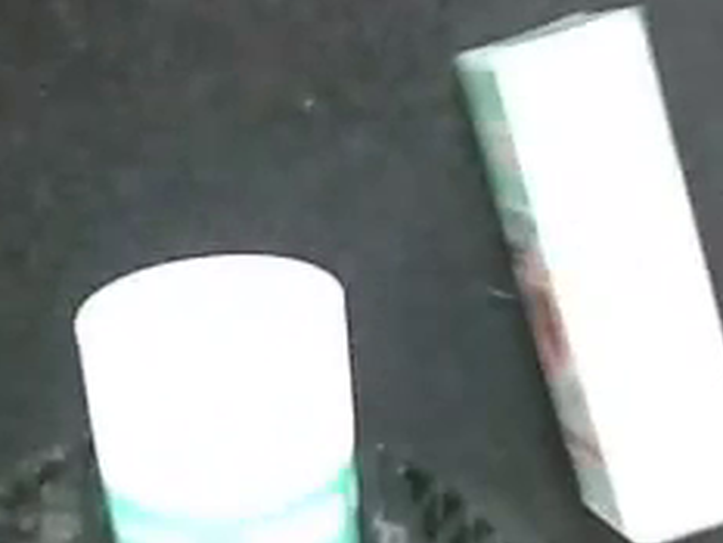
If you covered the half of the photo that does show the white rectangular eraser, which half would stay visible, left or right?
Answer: left
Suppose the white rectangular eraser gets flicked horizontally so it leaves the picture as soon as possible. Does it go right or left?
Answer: right
